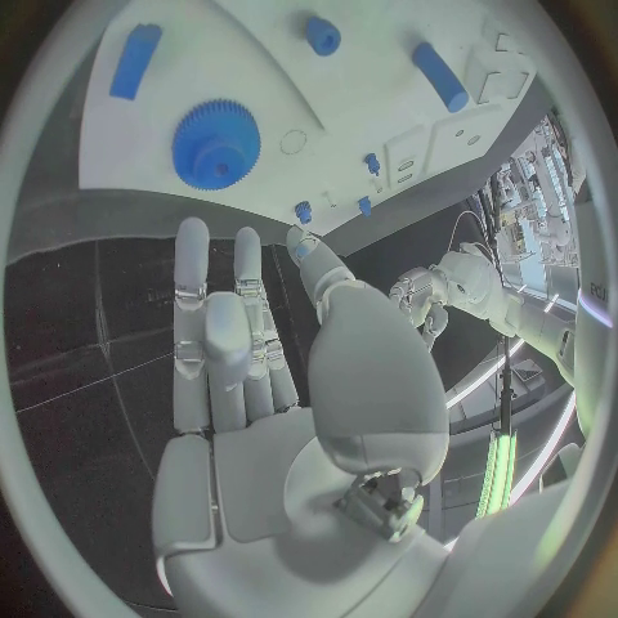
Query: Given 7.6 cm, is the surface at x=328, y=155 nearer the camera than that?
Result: no
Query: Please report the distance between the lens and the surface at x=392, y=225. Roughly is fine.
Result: The surface at x=392, y=225 sits about 53 cm away.
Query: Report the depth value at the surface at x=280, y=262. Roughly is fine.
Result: Close to 92 cm.
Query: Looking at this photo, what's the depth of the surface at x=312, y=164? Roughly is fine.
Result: About 15 cm from the camera.
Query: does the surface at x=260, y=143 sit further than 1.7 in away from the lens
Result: yes
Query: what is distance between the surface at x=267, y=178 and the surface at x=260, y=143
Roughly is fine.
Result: Looks like 5 cm.
